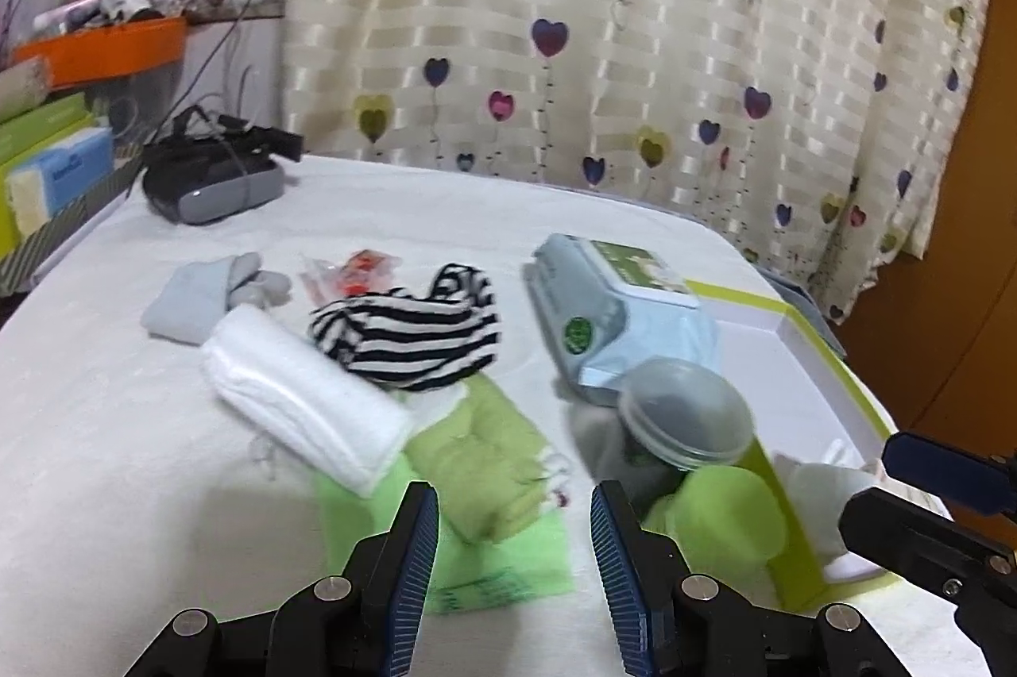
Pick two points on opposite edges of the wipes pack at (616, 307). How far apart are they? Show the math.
Real size ≈ 9.8 cm
Endpoints: (546, 333), (684, 283)
Apparent size = √((684 − 546)² + (333 − 283)²) = 147 px
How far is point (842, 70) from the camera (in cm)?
66.5
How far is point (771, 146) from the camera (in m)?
0.804
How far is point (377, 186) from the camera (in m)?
0.502
